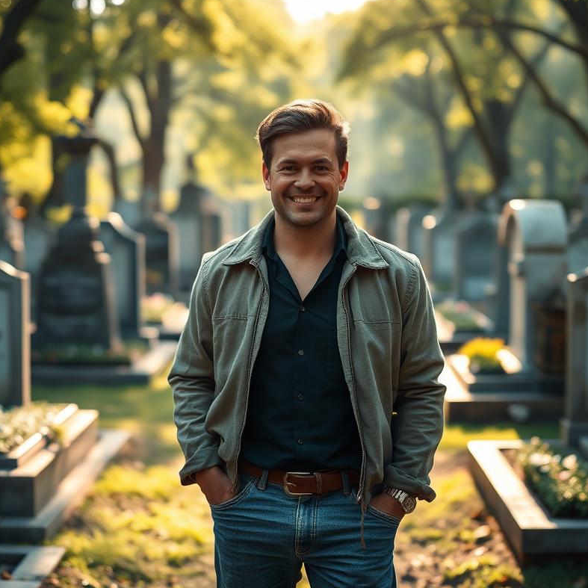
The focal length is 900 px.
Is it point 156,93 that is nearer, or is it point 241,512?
point 241,512

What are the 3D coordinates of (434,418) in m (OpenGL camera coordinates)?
(0.50, -0.44, -3.20)

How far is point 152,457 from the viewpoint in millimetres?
8271

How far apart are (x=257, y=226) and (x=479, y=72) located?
1963 cm

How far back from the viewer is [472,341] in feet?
33.8

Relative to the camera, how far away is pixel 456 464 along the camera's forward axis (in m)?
7.74

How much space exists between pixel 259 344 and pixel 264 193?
74.6 meters

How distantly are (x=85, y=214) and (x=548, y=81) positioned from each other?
34.7 m

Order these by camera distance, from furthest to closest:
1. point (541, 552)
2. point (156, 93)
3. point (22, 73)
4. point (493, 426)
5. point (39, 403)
point (156, 93) → point (22, 73) → point (493, 426) → point (39, 403) → point (541, 552)

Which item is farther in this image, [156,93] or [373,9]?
[156,93]

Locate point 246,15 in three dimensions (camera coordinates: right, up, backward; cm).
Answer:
(-121, 705, -2270)

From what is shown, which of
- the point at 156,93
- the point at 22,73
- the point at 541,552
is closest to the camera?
the point at 541,552

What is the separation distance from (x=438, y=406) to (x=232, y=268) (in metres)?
0.88

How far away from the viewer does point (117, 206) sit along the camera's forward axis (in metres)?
22.5

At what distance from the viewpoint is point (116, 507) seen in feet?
22.4

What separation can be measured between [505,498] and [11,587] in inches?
121

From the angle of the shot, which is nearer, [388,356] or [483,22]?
[388,356]

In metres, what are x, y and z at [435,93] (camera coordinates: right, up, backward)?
(6.14, 8.66, -38.75)

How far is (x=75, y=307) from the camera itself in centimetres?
1208

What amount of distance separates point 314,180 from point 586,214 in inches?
477

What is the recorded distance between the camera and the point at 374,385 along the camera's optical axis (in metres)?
3.05

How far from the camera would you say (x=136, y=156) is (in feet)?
244

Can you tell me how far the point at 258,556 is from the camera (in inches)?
123
